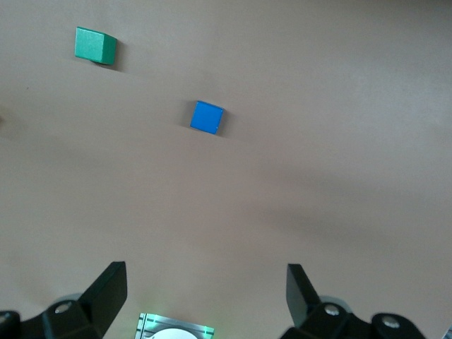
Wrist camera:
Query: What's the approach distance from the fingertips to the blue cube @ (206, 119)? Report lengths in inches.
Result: 14.1 in
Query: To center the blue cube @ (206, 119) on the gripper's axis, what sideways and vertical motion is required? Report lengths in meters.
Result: left 0.025 m, then up 0.113 m
